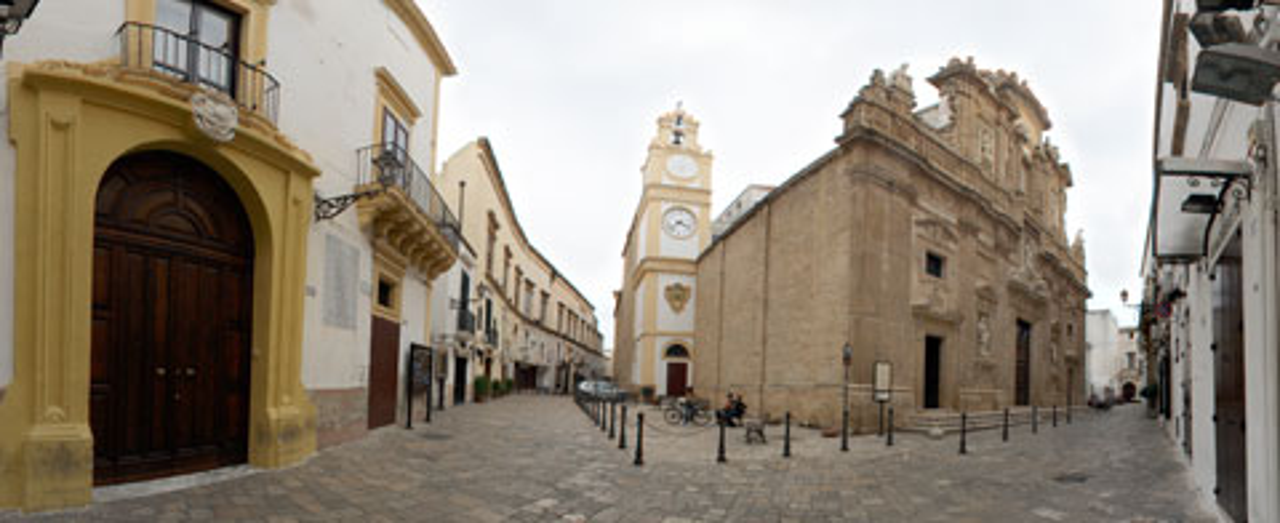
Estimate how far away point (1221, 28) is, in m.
3.778
